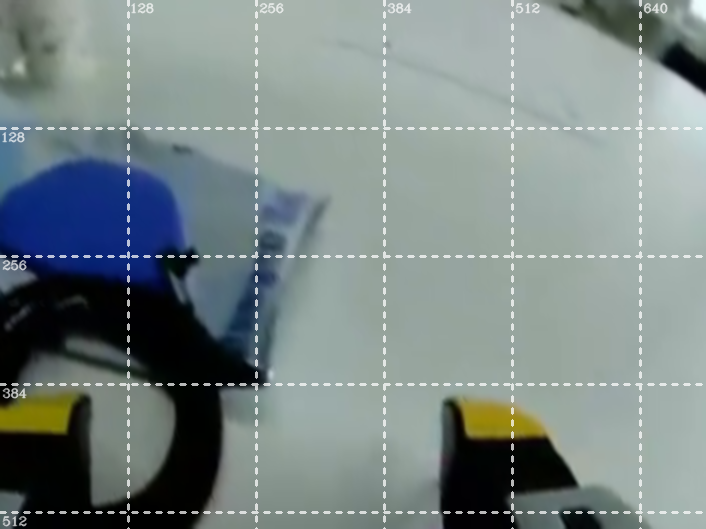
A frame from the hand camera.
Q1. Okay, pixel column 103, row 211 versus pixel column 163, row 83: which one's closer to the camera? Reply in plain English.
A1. Pixel column 103, row 211.

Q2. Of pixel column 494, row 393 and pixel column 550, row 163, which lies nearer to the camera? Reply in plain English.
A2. Should be pixel column 494, row 393.

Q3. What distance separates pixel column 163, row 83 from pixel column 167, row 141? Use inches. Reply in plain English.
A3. About 3.0 inches, straight-line.

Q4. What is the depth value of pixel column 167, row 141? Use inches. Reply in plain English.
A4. Around 9.1 inches.

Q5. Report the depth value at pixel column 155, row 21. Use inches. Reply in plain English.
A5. Maybe 13.4 inches.

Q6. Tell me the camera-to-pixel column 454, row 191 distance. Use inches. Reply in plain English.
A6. Estimated at 10.0 inches.

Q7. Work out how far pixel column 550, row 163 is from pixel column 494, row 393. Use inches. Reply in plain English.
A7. Close to 7.9 inches.

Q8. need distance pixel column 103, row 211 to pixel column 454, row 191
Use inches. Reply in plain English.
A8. Straight line: 7.8 inches.

